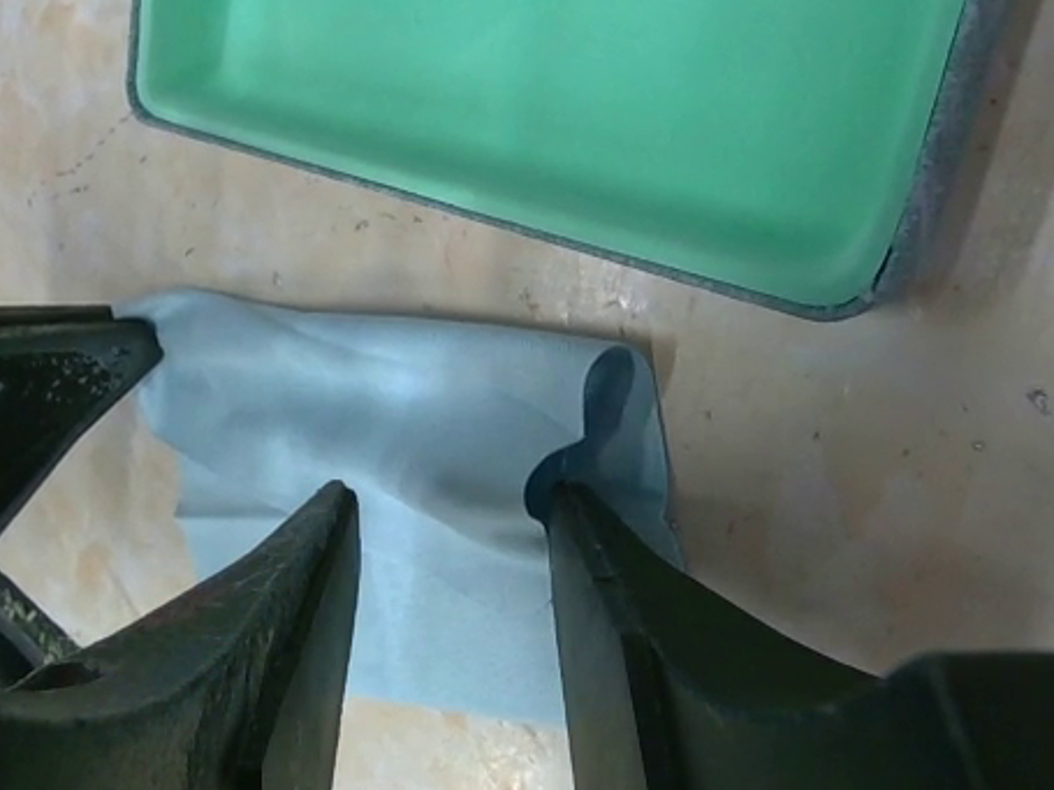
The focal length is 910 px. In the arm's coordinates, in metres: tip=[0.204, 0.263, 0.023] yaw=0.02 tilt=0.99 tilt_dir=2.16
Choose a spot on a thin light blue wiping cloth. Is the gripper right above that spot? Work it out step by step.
Thin light blue wiping cloth: pixel (452, 425)
Spot straight below the gripper: (506, 486)
Offset right in the picture ≈ -0.012 m
Offset up in the picture ≈ 0.010 m
Picture right, in the arm's axes = (cos(yaw), sin(yaw)) = (cos(0.02), sin(0.02)) = (1.000, 0.020)
Picture up, in the arm's axes = (-sin(yaw), cos(yaw)) = (-0.020, 1.000)
Move = offset right × picture right + offset up × picture up = -0.012 × (1.000, 0.020) + 0.010 × (-0.020, 1.000) = (-0.012, 0.010) m
Target = tip + move = (0.204, 0.263) + (-0.012, 0.010) = (0.192, 0.273) m
Length of the move = √((-0.012)² + 0.010²) = 0.016 m
Lined up (within 0.02 m)? 0.016 < 0.02, so yes
